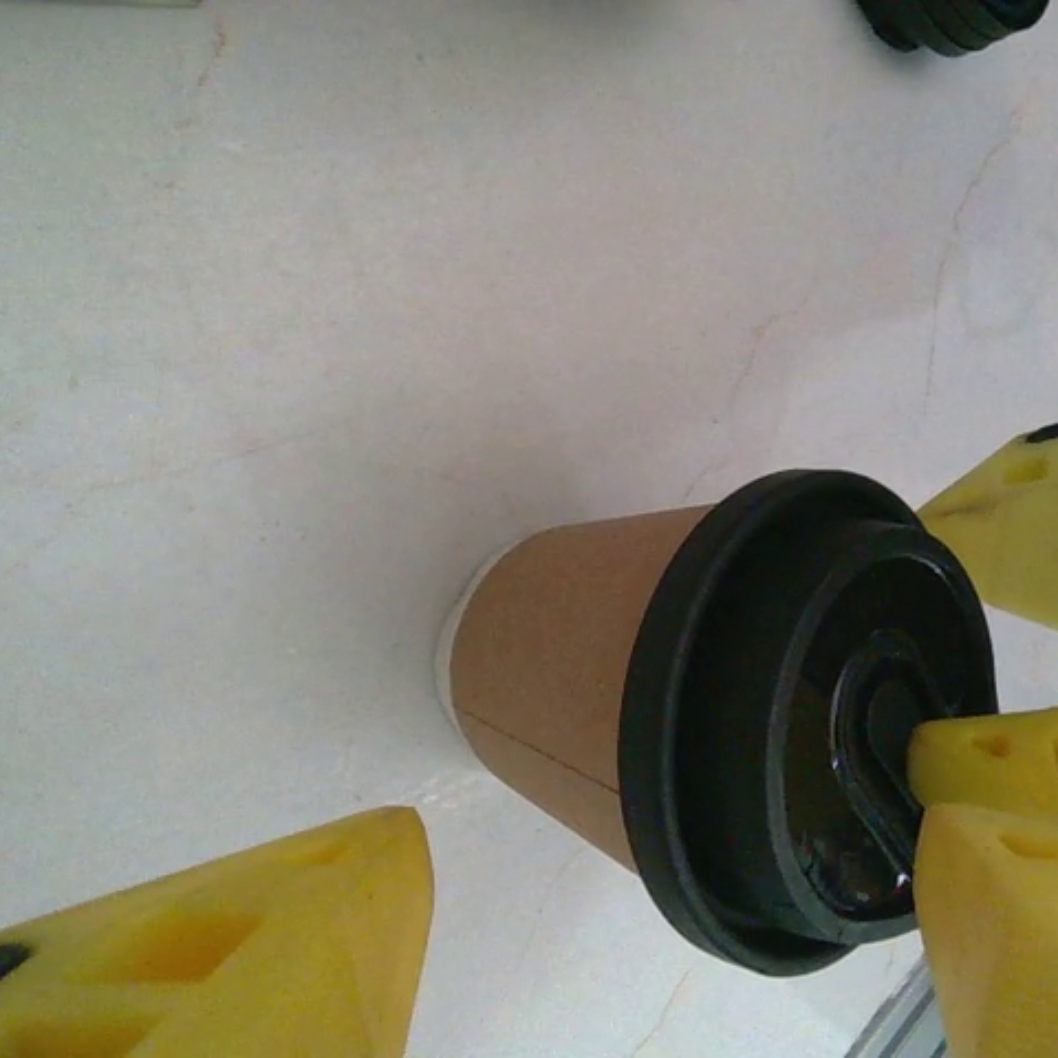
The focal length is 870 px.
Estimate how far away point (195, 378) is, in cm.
16.5
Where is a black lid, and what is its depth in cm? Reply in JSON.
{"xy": [812, 627], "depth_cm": 12.9}
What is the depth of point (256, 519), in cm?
17.4
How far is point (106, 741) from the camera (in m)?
0.157
